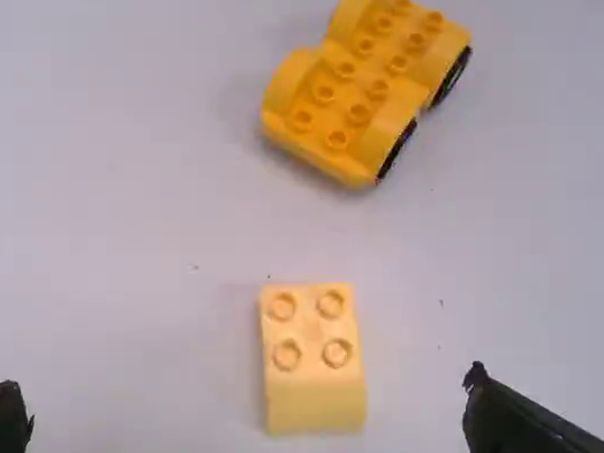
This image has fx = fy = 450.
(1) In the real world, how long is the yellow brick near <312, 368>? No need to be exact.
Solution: 48 millimetres
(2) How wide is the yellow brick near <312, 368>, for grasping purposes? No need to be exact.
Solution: 31 millimetres
